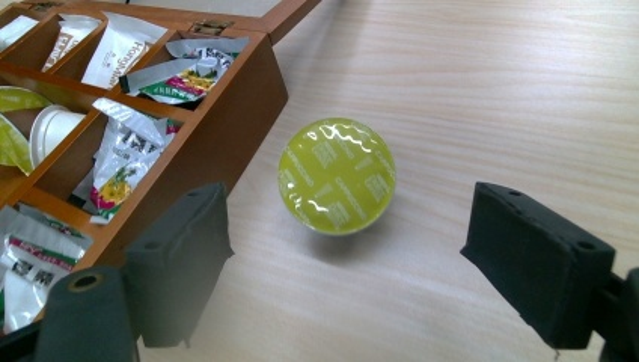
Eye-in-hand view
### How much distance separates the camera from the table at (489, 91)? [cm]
Close to 20.1 cm.

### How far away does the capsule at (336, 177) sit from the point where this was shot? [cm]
It's roughly 14.6 cm from the lens.

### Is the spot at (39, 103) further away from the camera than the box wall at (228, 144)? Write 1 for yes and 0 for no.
1

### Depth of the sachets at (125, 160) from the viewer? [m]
0.171 m.

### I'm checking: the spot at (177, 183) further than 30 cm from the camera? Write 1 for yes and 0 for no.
0

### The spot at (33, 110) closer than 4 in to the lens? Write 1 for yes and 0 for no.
0

